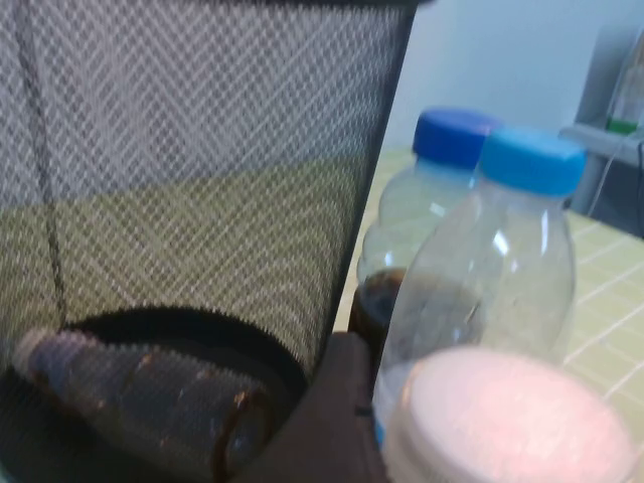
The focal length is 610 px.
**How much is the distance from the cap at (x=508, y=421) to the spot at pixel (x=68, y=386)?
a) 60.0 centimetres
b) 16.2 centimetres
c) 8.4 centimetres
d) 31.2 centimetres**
d

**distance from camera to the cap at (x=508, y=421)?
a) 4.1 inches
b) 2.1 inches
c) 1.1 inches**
a

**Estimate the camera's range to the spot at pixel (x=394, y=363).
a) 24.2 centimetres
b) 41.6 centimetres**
a

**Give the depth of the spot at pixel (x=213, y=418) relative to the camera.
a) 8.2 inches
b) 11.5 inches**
b

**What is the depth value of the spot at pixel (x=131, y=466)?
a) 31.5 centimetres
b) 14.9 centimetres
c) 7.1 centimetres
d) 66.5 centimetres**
a

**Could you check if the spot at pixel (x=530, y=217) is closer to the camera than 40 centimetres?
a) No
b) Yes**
b

